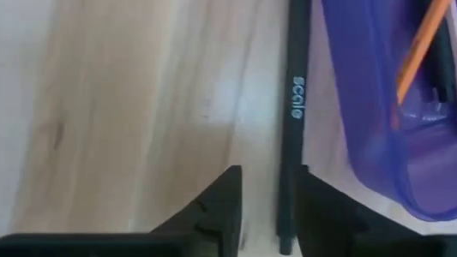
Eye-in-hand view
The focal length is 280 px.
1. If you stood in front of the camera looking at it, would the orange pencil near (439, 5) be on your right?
no
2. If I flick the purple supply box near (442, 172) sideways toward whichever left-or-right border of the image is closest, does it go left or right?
right
